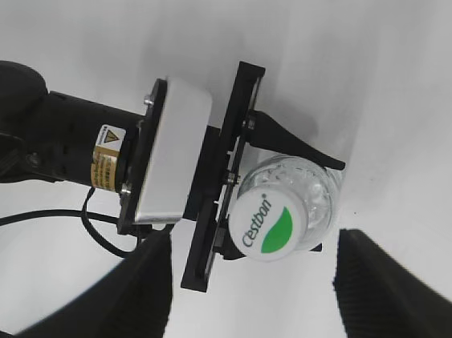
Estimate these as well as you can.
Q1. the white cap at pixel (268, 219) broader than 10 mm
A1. Yep

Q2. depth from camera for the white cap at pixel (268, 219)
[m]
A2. 0.16 m

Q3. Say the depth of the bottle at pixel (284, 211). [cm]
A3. 16 cm

